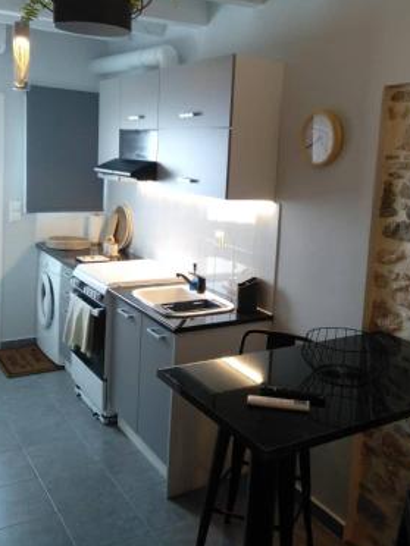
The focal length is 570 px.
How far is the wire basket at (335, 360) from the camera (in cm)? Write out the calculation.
Opposite edges: (302, 353), (368, 353)
Actual size across the view: about 27.7 cm
Apparent size = 368 - 302 = 66 px
Distance = focal length * actual size / apparent size = 570 * 27.7 / 66 = 239.2 cm
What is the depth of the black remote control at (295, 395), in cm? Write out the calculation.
Opposite edges: (260, 387), (325, 401)
Actual size across the view: about 22.2 cm
Apparent size = sqrt((325 - 260)^2 + (401 - 387)^2) = 66 px
Distance = focal length * actual size / apparent size = 570 * 22.2 / 66 = 191.7 cm
